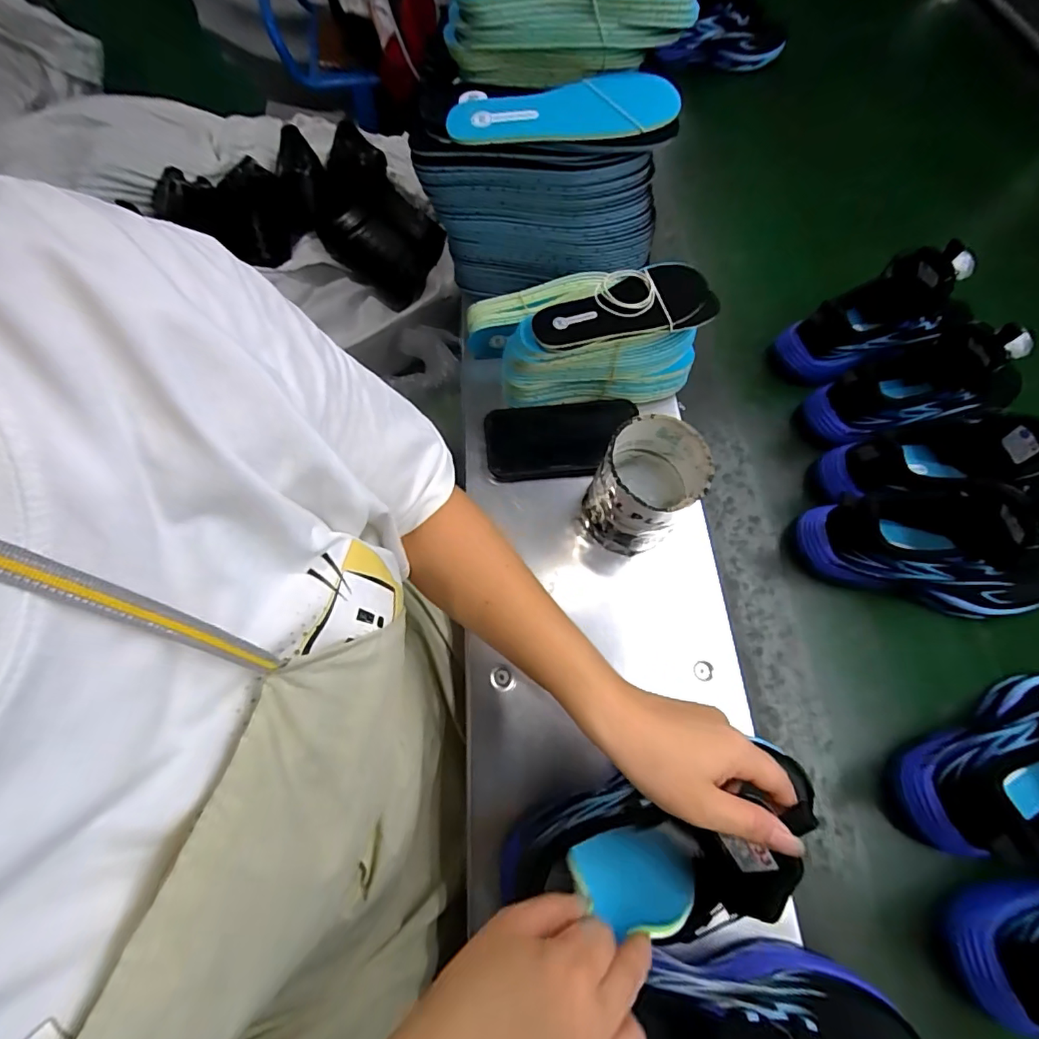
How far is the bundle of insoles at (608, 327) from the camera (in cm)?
52.2
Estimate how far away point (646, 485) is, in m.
0.41
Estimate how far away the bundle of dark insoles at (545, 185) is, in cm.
52.9
